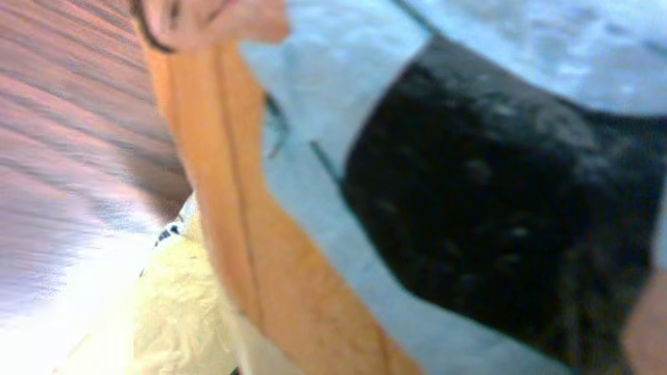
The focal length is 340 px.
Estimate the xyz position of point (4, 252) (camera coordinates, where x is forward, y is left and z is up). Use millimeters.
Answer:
(150, 148, -29)

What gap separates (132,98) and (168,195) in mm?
49

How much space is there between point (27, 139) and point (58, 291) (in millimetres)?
72

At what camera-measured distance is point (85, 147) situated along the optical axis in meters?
0.154

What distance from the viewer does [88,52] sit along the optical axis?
14.8 centimetres

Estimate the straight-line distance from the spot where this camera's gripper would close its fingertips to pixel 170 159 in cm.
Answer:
11.9

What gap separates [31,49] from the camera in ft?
0.464

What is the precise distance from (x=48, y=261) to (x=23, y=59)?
90mm

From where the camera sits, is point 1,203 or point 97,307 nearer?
point 1,203

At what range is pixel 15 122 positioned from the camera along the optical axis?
0.471 feet

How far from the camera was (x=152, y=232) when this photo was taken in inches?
6.71

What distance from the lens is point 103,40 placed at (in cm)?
15.0

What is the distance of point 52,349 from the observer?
16.3cm

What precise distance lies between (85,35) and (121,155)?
5.4 cm

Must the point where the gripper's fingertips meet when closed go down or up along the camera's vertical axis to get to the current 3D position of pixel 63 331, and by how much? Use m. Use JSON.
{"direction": "down", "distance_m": 0.036}

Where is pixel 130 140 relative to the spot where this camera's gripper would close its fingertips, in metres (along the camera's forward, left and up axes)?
(0.065, 0.097, 0.057)

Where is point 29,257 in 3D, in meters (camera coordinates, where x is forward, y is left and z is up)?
(0.154, 0.140, -0.032)

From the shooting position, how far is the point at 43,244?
155 millimetres

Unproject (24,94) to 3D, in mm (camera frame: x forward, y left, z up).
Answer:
(143, 133, 40)

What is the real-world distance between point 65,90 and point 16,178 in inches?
1.74

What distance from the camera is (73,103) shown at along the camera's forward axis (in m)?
0.150

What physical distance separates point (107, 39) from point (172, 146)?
54 millimetres

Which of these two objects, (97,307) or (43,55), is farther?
(97,307)

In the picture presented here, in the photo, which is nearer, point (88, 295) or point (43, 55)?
point (43, 55)
